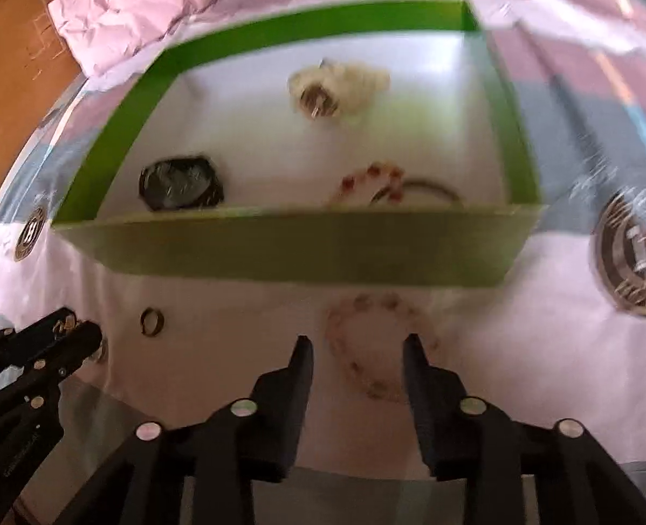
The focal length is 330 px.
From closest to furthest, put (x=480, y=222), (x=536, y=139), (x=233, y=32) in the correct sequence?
(x=480, y=222) → (x=536, y=139) → (x=233, y=32)

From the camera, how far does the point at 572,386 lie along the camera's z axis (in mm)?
123

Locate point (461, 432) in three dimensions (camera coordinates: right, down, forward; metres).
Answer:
(0.032, 0.041, 0.067)

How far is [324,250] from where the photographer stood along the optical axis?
14.5 cm

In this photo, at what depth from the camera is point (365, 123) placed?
230mm

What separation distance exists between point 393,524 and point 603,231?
19.9 centimetres

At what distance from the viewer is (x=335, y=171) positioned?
0.710 feet

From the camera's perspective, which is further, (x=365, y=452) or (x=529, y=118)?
(x=529, y=118)

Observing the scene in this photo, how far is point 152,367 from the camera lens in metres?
0.188

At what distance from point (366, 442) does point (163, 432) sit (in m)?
0.104

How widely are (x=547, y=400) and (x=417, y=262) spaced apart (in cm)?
9.7

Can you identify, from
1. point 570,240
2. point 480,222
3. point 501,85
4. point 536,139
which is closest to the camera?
point 480,222

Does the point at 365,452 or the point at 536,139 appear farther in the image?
the point at 536,139

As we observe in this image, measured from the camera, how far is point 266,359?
173 mm

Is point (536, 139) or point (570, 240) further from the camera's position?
point (536, 139)

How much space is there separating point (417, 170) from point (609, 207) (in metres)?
0.128

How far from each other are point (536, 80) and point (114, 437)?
0.436 m

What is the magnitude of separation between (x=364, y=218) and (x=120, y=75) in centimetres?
60.8

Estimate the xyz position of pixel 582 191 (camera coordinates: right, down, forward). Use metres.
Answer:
(0.165, -0.047, 0.162)

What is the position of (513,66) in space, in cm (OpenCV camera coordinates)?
(16.8, -18.2, 22.9)

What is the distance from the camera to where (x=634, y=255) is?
0.123 m

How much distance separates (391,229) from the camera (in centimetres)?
12.1

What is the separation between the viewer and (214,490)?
0.173 ft
